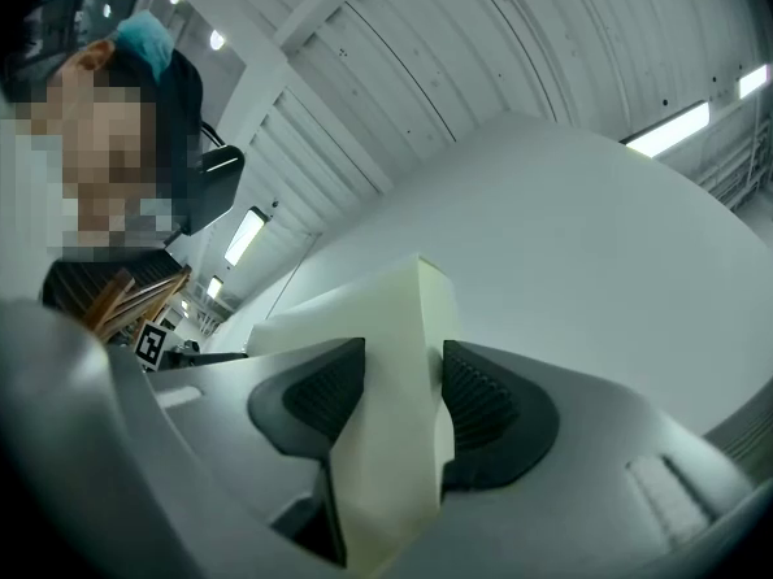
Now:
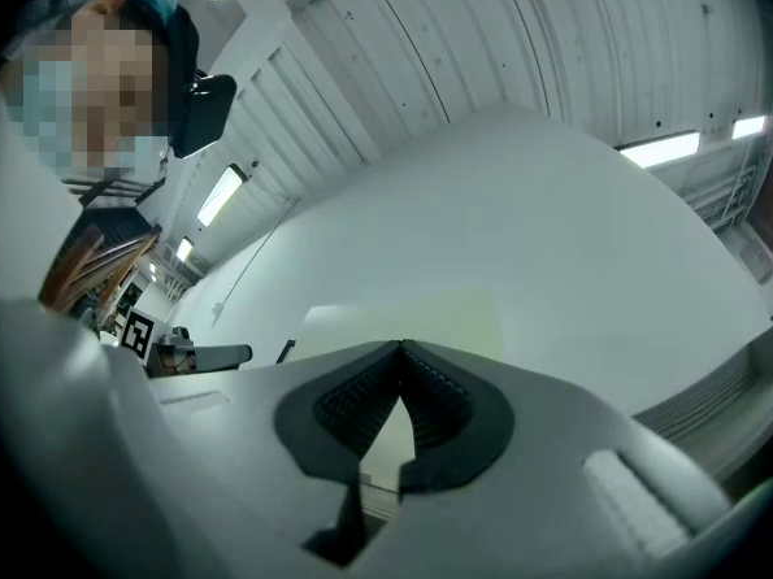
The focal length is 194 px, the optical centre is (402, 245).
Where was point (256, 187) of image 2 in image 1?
[278, 226]
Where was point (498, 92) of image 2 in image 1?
[499, 103]
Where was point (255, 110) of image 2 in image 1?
[268, 154]
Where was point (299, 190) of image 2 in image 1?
[319, 225]
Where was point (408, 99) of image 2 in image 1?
[412, 125]
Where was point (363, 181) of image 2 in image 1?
[378, 212]
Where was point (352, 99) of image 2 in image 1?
[358, 133]
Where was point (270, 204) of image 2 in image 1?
[294, 241]
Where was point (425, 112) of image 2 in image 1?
[430, 135]
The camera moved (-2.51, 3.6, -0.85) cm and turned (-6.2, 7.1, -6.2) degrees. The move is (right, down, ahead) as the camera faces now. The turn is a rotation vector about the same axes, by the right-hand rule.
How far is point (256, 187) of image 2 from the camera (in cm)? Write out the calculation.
In image 1: (278, 226)
Lens distortion: too large to triangulate
Estimated depth ≈ 174.9 cm
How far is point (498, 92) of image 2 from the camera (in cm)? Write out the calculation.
In image 1: (499, 103)
Lens distortion: too large to triangulate
Estimated depth ≈ 103.4 cm
